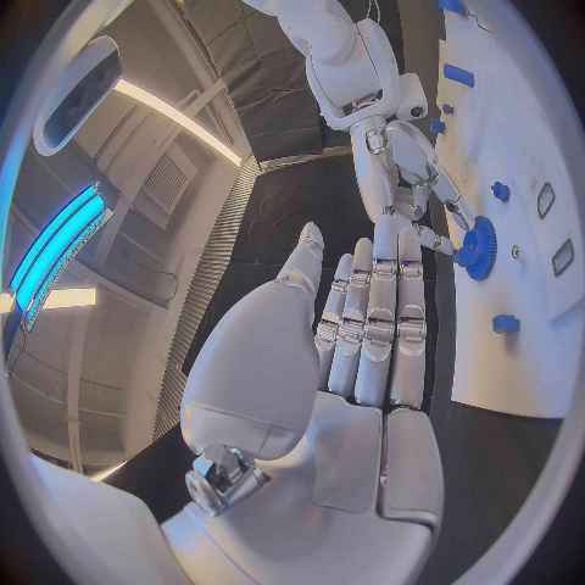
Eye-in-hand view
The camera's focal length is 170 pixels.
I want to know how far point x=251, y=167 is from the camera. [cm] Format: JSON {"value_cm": 158.9}
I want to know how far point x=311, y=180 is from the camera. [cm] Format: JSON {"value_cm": 108.1}
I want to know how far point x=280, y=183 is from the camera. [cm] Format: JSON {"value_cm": 120.1}
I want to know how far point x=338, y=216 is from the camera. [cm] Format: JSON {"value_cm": 90.6}
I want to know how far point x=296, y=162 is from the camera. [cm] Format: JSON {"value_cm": 121.8}
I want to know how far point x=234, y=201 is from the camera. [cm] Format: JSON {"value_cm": 154.1}
